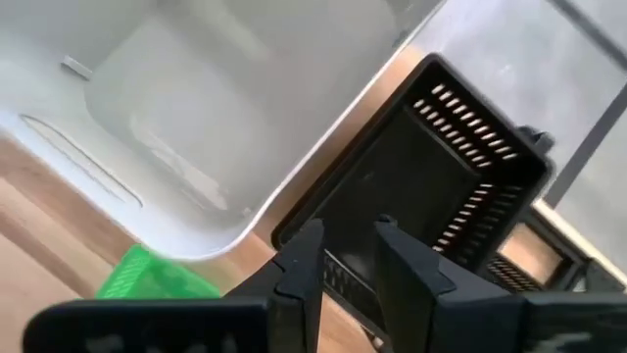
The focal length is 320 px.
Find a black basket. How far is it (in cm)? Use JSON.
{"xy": [438, 167], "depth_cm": 24.5}
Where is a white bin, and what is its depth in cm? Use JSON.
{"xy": [179, 137], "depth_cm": 19.3}
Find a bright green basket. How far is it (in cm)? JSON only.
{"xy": [147, 277], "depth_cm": 35.9}
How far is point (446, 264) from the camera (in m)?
0.072
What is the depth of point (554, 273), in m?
0.420
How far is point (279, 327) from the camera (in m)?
0.038
